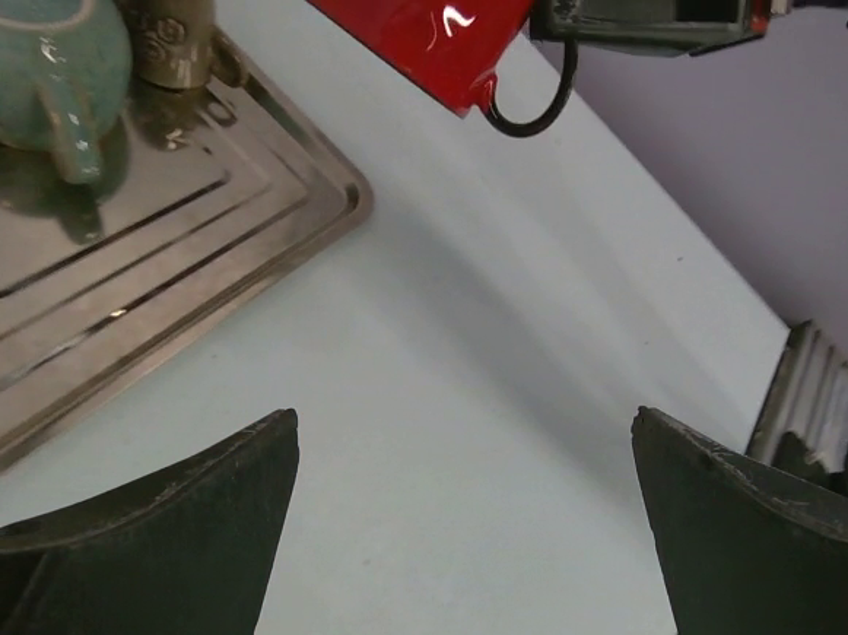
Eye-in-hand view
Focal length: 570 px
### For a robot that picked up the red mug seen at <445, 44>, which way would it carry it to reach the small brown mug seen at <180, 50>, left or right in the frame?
Left.

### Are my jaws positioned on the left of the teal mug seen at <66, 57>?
No.

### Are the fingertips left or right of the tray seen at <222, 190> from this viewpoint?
Right.

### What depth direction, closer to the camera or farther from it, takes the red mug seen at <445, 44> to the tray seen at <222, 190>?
Farther.

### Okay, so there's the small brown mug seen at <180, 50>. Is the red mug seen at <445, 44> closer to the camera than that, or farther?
Closer.

